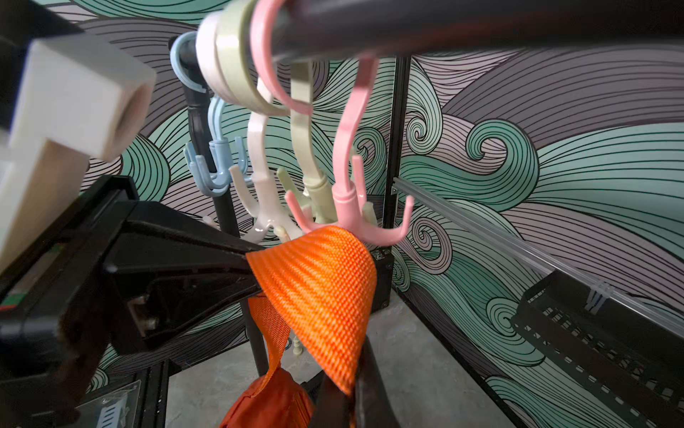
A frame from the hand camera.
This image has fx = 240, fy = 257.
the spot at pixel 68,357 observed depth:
89 mm
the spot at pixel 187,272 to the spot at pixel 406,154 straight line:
714 mm
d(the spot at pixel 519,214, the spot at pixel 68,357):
628 mm
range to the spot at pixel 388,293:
799 mm
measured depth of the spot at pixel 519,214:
507 mm
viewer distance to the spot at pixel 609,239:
394 mm
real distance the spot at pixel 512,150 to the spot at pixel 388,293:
523 mm
